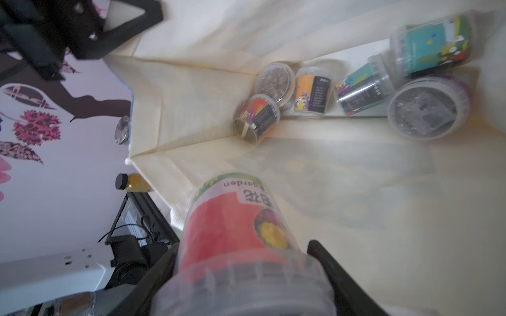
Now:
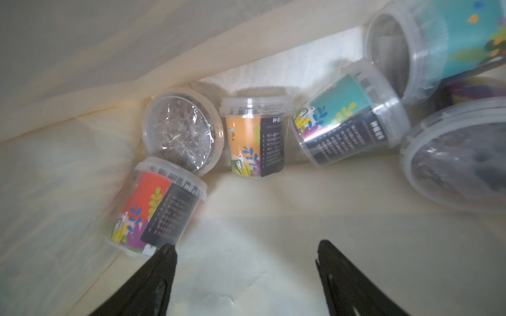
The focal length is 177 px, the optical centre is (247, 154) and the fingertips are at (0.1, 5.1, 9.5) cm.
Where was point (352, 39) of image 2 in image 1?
[381, 45]
